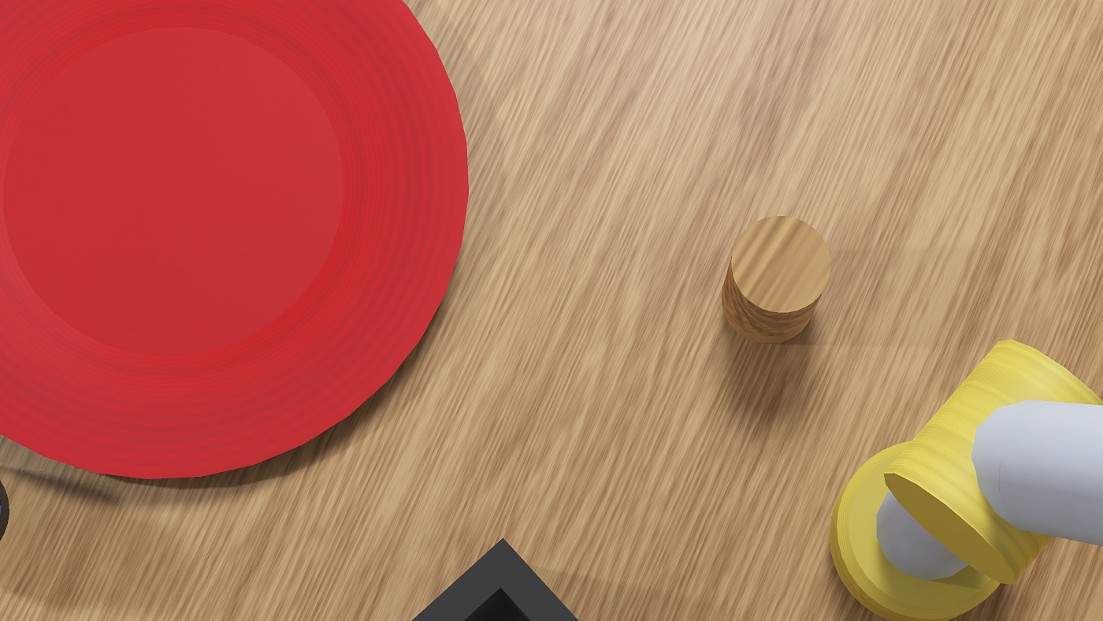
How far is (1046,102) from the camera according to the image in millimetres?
992

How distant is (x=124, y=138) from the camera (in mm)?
986

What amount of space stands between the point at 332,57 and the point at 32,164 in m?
0.13

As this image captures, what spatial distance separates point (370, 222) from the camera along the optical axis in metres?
0.97

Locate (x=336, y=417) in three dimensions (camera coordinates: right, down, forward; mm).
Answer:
(-84, 42, 951)

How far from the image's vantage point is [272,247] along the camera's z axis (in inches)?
38.44

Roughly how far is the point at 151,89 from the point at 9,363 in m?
0.13

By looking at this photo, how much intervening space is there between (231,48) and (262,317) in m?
0.11

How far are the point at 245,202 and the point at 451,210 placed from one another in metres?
0.08

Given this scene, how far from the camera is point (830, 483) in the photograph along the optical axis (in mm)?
959

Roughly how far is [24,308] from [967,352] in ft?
1.24

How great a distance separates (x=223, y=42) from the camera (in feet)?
3.26

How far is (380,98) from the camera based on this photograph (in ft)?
3.22

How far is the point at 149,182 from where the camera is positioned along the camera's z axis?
0.98 metres

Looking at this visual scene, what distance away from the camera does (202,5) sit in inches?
39.18

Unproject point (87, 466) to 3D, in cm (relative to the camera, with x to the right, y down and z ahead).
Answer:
(-18.1, 6.1, 94.7)

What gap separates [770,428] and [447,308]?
0.14 metres

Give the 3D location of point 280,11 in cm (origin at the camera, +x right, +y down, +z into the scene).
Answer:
(-11.1, -12.2, 99.2)
